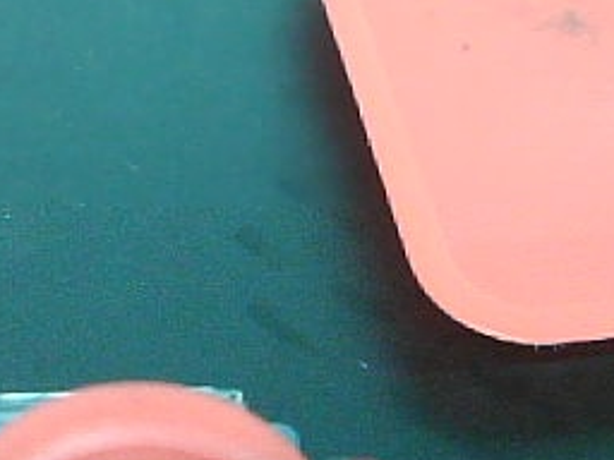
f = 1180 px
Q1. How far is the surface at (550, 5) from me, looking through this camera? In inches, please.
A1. I'd estimate 20.9 in.

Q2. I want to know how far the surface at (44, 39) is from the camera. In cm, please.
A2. Somewhere near 50.2 cm.

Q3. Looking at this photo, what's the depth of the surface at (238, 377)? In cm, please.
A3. Roughly 39.9 cm.

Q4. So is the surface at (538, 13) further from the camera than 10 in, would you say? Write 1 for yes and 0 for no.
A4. 1

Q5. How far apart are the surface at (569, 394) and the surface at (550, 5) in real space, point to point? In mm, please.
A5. I'd say 196 mm.

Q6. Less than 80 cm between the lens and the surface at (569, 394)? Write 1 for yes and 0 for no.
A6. 1

